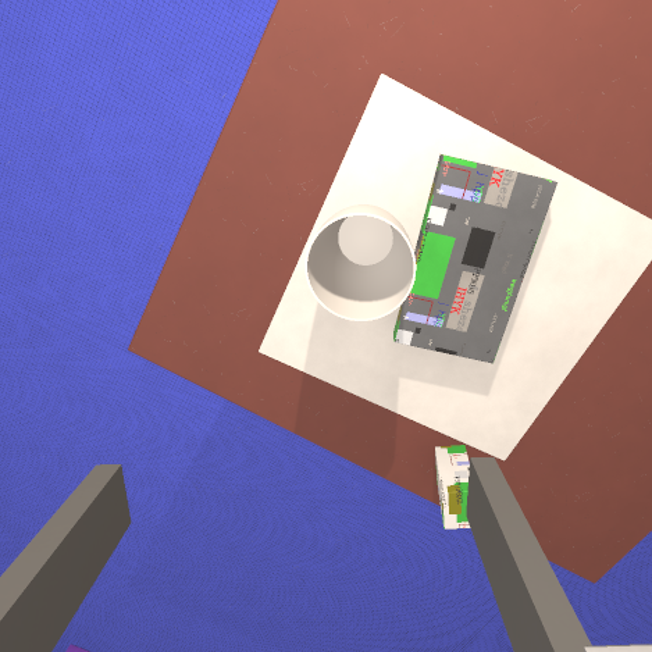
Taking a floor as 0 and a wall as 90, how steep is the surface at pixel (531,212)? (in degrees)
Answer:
0°
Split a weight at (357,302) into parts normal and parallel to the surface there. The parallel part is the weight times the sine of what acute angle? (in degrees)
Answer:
87°
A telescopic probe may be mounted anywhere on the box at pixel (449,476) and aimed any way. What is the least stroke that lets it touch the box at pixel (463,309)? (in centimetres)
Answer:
13.6 cm
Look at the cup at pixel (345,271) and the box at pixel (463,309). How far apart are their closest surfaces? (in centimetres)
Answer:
1.8 cm
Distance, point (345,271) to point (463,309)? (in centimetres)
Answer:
13.8 cm
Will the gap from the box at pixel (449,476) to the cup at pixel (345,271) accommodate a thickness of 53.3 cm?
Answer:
no
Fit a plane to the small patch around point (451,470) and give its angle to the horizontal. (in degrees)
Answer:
90°
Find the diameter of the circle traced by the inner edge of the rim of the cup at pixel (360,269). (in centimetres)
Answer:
9.3 cm
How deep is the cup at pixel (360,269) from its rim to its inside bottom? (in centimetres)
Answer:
12.8 cm
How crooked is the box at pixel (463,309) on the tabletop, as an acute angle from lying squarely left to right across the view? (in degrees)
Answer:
79°
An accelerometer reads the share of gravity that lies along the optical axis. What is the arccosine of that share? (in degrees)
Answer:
23°
